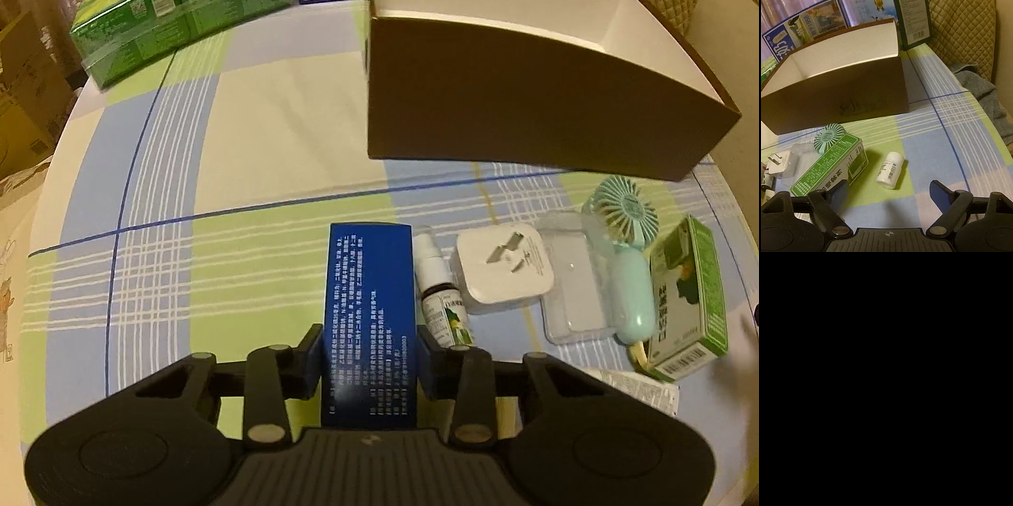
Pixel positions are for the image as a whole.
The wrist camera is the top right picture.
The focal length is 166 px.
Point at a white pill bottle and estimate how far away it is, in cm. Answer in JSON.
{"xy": [889, 170], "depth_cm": 21.8}
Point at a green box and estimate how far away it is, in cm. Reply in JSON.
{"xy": [832, 169], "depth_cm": 19.2}
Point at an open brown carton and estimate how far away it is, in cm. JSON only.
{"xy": [837, 100], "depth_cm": 27.3}
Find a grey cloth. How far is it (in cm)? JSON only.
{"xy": [991, 100], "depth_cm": 56.7}
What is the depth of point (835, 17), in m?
0.369
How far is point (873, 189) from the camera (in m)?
0.234
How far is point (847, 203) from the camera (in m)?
0.228
